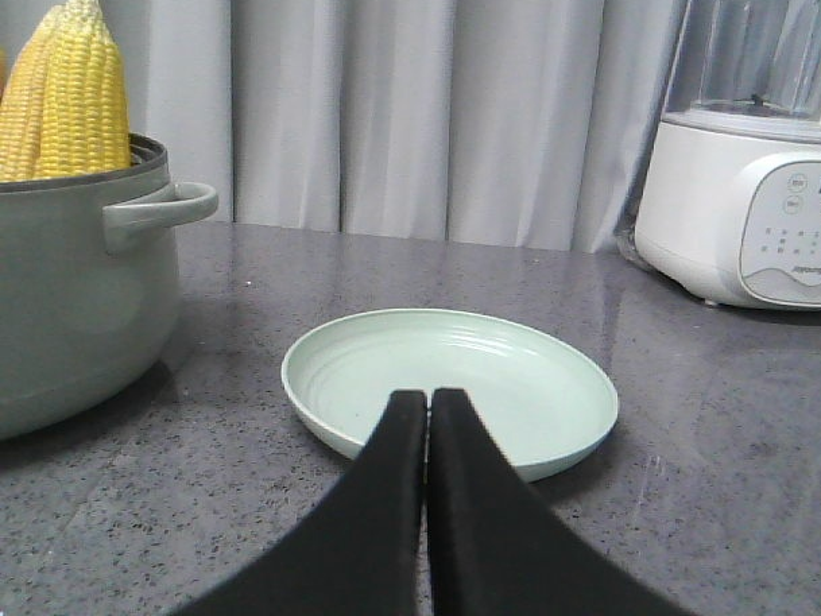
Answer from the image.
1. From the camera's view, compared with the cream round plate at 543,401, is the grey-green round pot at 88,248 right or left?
left
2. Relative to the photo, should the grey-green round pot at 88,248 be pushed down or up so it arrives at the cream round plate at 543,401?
down
